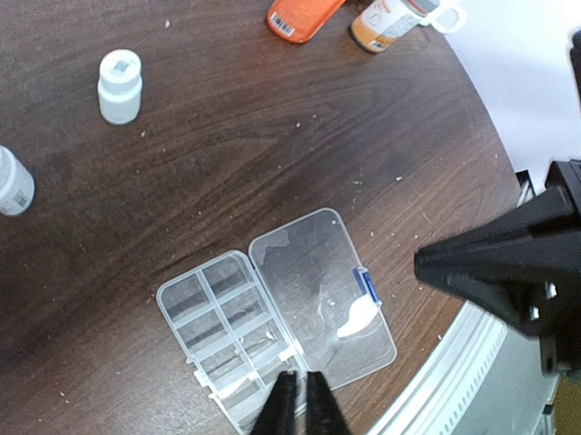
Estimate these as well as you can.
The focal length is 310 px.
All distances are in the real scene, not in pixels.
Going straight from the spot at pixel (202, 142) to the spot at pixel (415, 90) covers thirty centimetres.
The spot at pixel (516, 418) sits forty centimetres from the camera.
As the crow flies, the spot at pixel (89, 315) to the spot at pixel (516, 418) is sixty-seven centimetres.
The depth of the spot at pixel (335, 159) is twenty-seven centimetres.
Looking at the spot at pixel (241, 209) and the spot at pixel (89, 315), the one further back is the spot at pixel (241, 209).
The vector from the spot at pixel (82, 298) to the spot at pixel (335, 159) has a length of twenty-three centimetres.
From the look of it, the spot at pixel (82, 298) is fifteen centimetres from the camera.
